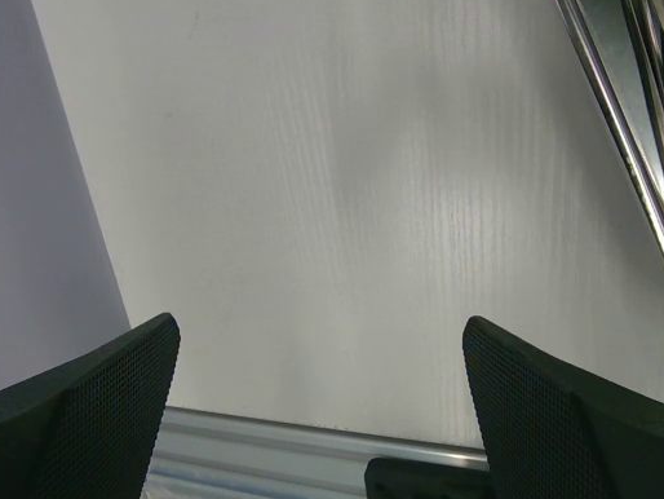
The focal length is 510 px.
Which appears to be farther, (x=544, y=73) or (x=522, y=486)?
(x=544, y=73)

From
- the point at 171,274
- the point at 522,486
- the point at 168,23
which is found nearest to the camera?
the point at 522,486

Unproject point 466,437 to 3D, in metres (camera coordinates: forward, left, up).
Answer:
(0.288, -0.077, -0.108)

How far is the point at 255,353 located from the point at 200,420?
84 mm

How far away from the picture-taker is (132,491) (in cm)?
11.4

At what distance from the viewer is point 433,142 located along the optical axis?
233 mm

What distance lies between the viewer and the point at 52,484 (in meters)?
0.080

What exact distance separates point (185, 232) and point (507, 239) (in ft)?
0.597

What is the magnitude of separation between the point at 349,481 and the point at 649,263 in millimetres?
223

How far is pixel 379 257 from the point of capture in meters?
0.265

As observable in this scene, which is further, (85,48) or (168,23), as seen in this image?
(85,48)

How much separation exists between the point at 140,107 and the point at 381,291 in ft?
0.553

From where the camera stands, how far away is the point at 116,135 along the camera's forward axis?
29.2 centimetres

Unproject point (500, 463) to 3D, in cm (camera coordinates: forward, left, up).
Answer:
(11.9, -4.0, -5.1)

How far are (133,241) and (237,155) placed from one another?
0.329ft

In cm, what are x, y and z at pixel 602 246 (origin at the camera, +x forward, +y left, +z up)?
(22.5, -12.1, 0.1)

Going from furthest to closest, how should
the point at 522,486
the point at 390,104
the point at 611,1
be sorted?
the point at 390,104 > the point at 611,1 > the point at 522,486

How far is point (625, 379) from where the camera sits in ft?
0.801

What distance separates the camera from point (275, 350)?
1.025 feet

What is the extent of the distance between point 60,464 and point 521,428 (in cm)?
8.9

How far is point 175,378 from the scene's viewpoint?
13.92 inches

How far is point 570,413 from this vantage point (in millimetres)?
85

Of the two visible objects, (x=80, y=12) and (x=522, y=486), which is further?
(x=80, y=12)
